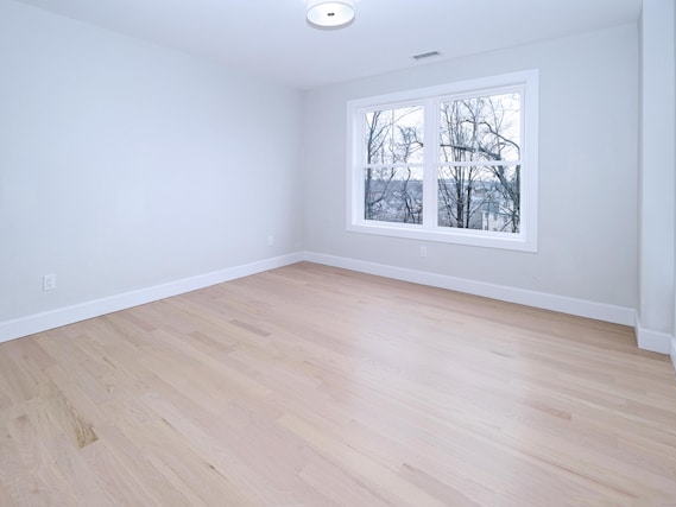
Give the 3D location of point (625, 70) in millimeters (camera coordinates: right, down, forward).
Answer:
(2300, -1467, 3129)

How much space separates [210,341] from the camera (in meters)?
2.79

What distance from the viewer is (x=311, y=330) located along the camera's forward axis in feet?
9.93

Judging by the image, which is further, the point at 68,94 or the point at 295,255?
the point at 295,255

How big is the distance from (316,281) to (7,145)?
3.01 m

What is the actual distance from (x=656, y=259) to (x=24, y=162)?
4.56m

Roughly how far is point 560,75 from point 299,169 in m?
3.19

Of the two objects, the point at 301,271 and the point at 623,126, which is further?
the point at 301,271

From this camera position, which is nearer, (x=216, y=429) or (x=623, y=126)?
(x=216, y=429)

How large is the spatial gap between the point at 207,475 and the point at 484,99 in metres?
4.06

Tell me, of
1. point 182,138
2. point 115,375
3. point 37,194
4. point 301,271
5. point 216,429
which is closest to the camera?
point 216,429

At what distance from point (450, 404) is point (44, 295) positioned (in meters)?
3.10

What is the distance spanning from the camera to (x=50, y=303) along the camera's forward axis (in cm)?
296

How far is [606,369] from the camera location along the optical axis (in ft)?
8.07

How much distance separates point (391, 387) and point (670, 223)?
218 centimetres

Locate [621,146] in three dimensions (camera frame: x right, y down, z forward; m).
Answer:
(2.32, -0.88, 3.19)

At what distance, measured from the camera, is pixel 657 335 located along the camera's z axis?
107 inches

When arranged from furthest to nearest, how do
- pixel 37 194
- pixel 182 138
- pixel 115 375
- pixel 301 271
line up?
pixel 301 271 > pixel 182 138 > pixel 37 194 > pixel 115 375

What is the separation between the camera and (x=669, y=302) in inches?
105

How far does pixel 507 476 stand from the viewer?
1.54 metres

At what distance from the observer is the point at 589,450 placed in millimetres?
1698

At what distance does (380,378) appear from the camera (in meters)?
2.31

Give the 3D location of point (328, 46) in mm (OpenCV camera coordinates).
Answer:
(-95, -1954, 3576)
